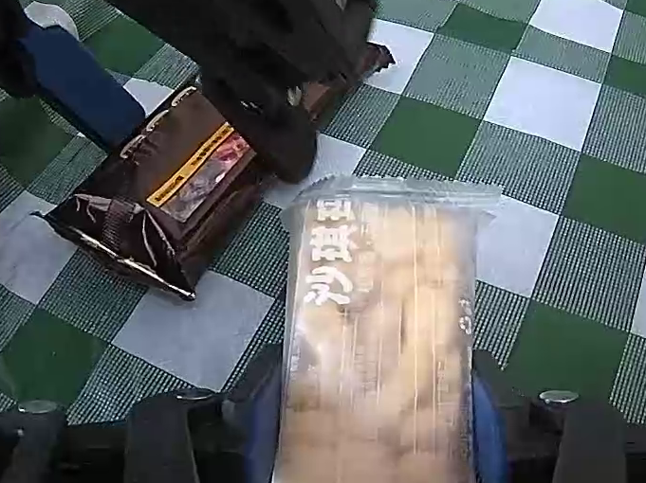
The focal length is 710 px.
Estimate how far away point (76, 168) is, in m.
0.214
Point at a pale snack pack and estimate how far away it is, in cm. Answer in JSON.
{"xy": [376, 467], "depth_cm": 11.4}
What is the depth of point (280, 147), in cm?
17.7
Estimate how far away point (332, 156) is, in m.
0.218
